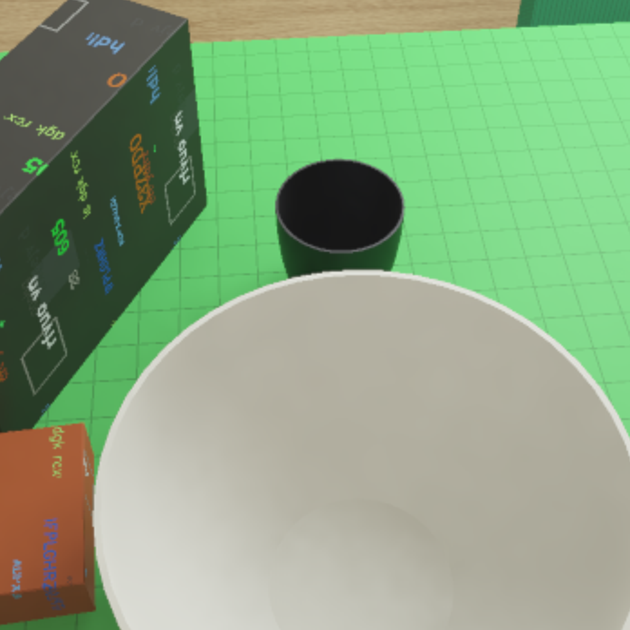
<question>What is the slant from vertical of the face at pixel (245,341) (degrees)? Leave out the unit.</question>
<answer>10</answer>
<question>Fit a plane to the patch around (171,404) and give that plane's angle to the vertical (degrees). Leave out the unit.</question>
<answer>12</answer>
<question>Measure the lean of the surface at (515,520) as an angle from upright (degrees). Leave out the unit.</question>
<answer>50</answer>
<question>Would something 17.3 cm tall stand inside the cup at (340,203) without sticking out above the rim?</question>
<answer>no</answer>
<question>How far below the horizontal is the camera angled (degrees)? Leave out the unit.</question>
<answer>53</answer>
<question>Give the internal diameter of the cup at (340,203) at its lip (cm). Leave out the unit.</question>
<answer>7.8</answer>
